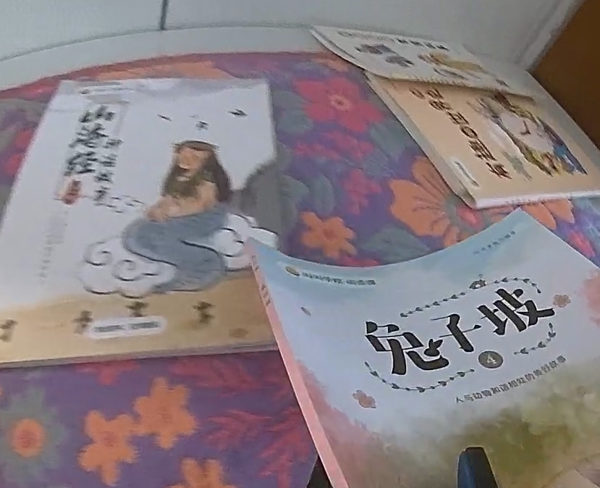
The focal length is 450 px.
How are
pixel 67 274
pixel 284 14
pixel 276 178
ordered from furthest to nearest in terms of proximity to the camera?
pixel 284 14, pixel 276 178, pixel 67 274

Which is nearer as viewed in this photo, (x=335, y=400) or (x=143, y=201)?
(x=335, y=400)

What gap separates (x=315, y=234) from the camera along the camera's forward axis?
0.830 ft

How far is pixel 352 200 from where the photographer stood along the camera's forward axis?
0.909 ft

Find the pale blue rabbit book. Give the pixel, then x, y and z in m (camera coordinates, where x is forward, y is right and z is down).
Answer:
(478, 385), at (0.138, 0.061, 0.048)

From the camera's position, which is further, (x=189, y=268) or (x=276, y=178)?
(x=276, y=178)

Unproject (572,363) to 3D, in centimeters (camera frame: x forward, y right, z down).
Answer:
(14.3, 10.4, 4.3)

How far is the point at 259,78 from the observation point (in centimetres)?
35.0

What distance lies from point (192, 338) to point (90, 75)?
268 mm

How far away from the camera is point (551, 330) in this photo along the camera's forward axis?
157 mm

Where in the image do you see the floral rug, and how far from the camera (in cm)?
(102, 443), 15.9 cm

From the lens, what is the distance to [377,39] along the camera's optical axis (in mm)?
473

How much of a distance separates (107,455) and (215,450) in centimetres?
4.7

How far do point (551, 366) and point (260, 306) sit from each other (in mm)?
130

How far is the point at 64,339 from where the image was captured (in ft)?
0.593

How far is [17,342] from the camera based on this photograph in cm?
17.5

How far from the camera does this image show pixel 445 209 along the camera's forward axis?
293mm

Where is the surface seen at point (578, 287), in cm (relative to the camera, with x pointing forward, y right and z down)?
(17.3, 12.5, 1.5)

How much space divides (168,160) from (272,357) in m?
0.138
